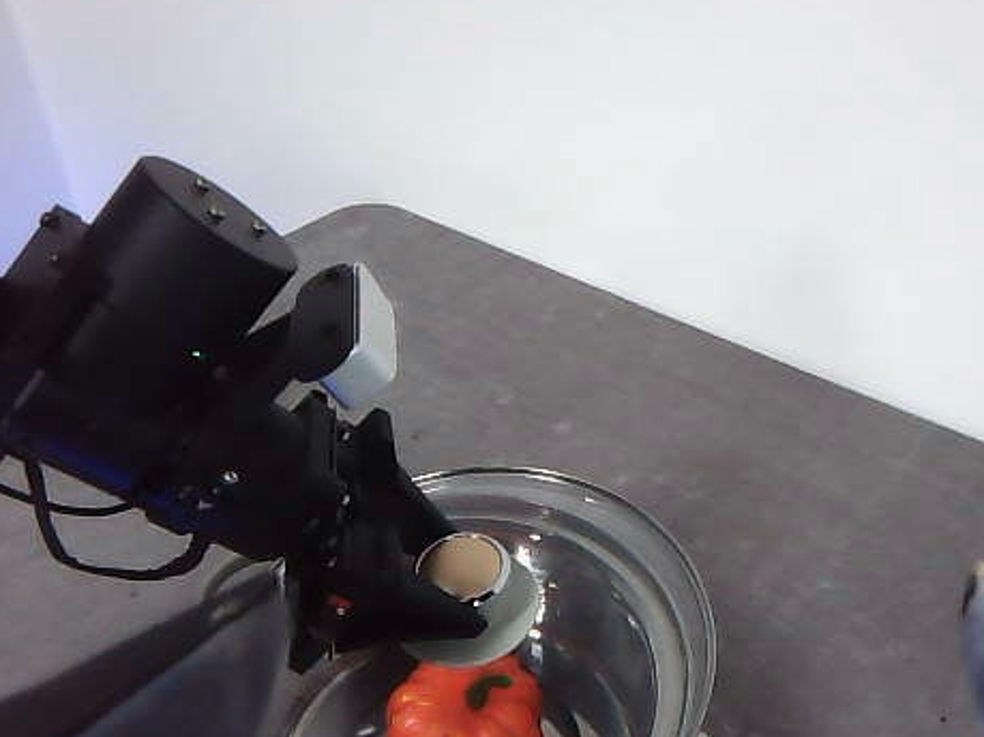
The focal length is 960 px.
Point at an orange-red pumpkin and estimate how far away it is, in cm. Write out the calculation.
Pixel: (464, 733)
Edge pixels: (384, 733), (543, 733)
Size in pixels = 543 - 384 = 159 px
True size ~ 8.1 cm
Distance from the camera = focal length * true size / size in pixels = 960 * 8.1 / 159 = 48.9 cm
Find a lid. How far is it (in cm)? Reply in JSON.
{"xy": [622, 641], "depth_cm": 54.9}
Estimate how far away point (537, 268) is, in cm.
102.9
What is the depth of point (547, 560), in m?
0.562
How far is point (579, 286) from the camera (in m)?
1.005
